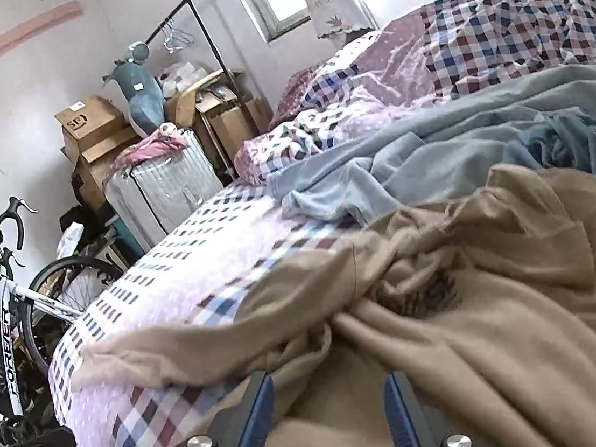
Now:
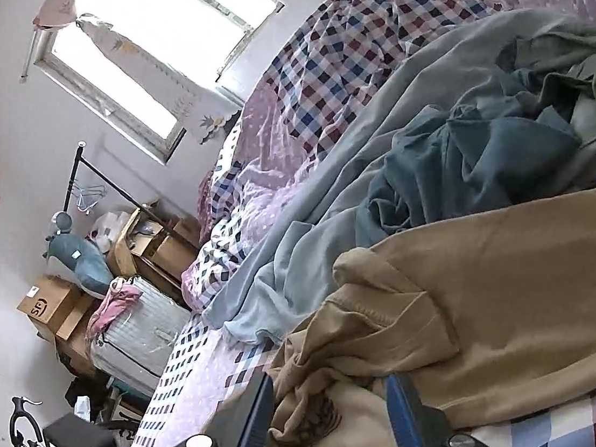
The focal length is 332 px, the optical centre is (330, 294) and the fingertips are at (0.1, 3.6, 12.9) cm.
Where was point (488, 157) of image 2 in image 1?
out of view
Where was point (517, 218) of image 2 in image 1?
out of view
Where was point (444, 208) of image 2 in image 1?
out of view
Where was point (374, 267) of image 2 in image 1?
[536, 184]
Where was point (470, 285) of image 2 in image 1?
out of view
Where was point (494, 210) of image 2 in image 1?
out of view
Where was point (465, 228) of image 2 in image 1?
out of view
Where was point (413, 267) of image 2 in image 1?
[573, 201]
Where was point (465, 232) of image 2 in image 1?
out of view
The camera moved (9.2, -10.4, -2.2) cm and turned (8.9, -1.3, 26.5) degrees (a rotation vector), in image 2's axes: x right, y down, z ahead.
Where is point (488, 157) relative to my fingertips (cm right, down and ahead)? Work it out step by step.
Same point in image 1: out of view, so can't triangulate
Depth ≈ 20.5 cm
Right of the camera ≈ 11.4 cm
Down from the camera ≈ -9.9 cm
Offset = (right, down, depth) - fingertips = (11.4, -9.9, 20.5) - (0.1, 3.6, 12.9) = (11.3, -13.5, 7.6) cm
Between the fingers? no
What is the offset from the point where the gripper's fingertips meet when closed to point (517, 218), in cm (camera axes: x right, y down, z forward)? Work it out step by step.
Same point in image 1: out of view, so can't triangulate
Depth ≈ 18.5 cm
Right of the camera ≈ 12.1 cm
Down from the camera ≈ -4.9 cm
Offset = (right, down, depth) - fingertips = (12.1, -4.9, 18.5) - (0.1, 3.6, 12.9) = (12.0, -8.5, 5.6) cm
Between the fingers? no
